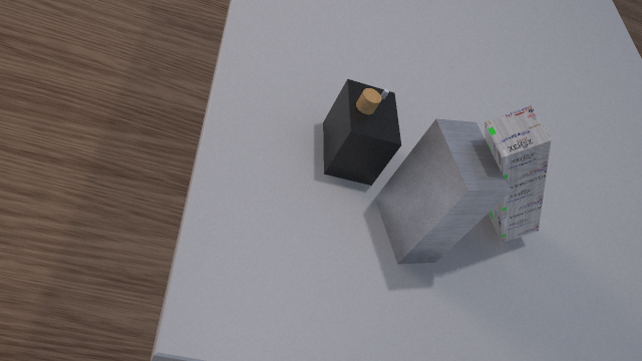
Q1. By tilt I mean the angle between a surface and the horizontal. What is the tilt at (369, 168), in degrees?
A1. 90°

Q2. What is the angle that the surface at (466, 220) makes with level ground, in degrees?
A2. 90°

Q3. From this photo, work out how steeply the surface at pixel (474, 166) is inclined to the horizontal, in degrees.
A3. 0°

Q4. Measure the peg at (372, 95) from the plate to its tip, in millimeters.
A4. 18 mm

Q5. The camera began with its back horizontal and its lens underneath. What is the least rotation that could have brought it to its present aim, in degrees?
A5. 43°

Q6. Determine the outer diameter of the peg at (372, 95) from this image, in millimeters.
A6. 21 mm

